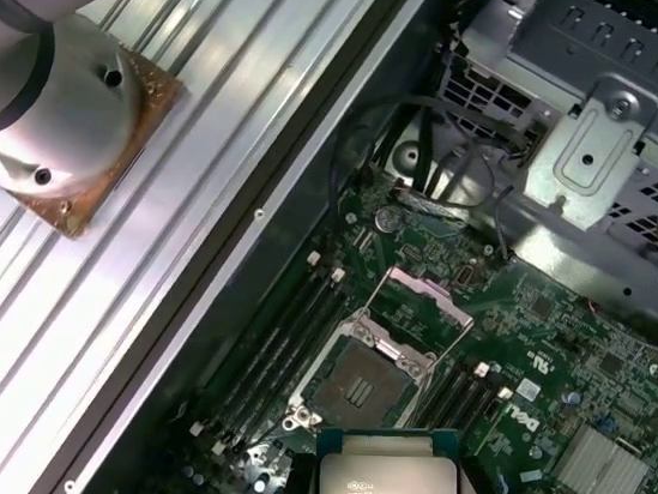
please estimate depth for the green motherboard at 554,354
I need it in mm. approx. 329 millimetres
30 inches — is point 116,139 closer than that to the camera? yes
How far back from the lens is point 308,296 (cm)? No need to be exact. approx. 34 centimetres
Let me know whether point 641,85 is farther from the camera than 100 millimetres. yes
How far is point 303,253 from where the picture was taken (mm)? approx. 348 millimetres
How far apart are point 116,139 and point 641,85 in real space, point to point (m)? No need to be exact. approx. 0.36 metres
